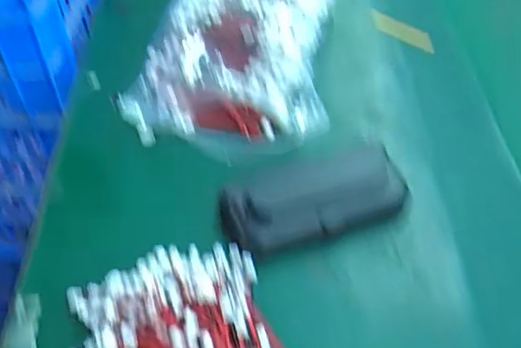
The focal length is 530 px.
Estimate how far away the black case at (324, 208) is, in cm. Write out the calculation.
Opposite edges: (221, 227), (403, 176)
True size: about 11.1 cm
Size in the image = sqrt((403 - 221)^2 + (227 - 176)^2) = 189 px
Distance from the camera = focal length * true size / size in the image = 530 * 11.1 / 189 = 31.1 cm
